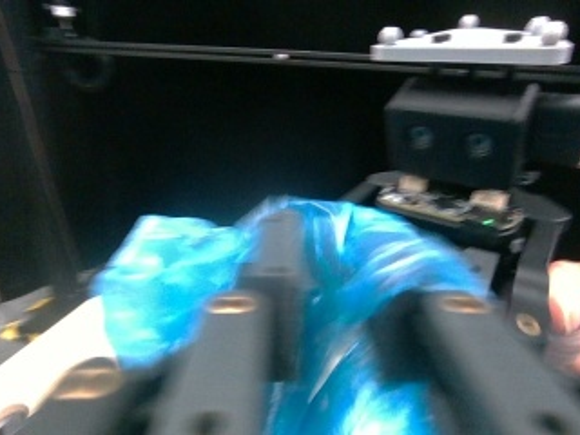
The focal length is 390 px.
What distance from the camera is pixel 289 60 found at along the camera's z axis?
3.769 ft

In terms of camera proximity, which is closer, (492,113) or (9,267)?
(492,113)

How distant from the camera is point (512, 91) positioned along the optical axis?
115 mm

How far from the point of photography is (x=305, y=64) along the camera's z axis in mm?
1137

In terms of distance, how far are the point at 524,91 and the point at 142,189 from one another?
1.615 meters

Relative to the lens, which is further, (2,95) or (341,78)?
(2,95)

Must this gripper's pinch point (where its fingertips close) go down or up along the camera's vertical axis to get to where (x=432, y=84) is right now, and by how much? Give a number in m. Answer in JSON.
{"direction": "up", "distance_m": 0.051}

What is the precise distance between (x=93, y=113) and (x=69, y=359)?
3.921 ft

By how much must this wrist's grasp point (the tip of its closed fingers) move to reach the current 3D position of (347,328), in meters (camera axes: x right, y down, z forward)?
(0.004, 0.018, -0.022)

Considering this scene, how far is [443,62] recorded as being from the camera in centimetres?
12.3

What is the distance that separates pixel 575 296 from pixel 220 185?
1.374 m

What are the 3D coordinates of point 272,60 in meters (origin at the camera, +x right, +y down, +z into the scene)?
(-0.051, -0.464, 1.162)

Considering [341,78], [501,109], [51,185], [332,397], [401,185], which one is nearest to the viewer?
[332,397]

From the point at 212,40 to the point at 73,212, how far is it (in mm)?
884

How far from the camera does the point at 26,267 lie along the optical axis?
1.552 metres

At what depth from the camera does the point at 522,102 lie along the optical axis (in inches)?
4.41

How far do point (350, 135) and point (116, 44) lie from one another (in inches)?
33.09

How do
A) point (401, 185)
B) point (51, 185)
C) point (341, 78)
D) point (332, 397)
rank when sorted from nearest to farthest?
point (332, 397), point (401, 185), point (341, 78), point (51, 185)

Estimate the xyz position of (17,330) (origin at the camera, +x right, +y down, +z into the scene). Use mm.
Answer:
(-1077, 447, 1535)

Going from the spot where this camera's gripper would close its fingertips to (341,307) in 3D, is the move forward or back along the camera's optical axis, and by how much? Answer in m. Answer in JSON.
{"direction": "back", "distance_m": 0.020}

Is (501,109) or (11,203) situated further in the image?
(11,203)

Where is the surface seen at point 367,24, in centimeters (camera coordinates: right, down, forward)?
(20.7, -51.9, 105.4)

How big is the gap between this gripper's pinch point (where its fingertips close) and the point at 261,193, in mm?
1284

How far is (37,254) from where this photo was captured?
1565mm

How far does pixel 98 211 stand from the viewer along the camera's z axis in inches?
65.01

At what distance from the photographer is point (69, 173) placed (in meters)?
1.502

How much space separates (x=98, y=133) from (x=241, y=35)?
735 millimetres
